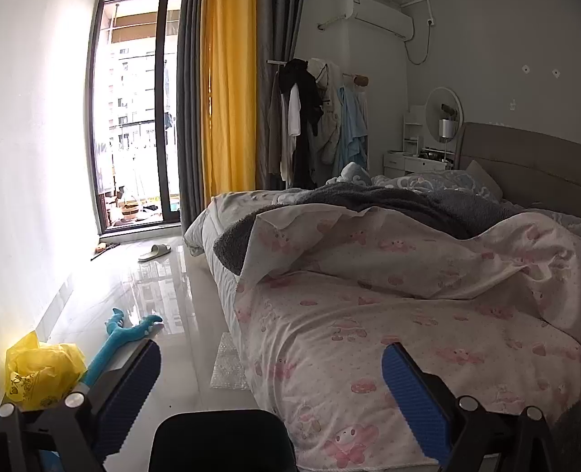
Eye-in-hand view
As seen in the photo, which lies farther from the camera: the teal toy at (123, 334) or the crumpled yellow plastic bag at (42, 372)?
The teal toy sits farther back.

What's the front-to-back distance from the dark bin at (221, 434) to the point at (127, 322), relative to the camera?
Approximately 0.632 meters.

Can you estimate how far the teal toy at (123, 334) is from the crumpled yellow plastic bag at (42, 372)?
0.396 meters or so.

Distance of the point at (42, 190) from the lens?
The camera is 0.974 meters from the point at (42, 190).

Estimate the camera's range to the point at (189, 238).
Estimated at 1.409 meters.

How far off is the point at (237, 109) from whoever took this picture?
Its depth is about 1.908 meters.

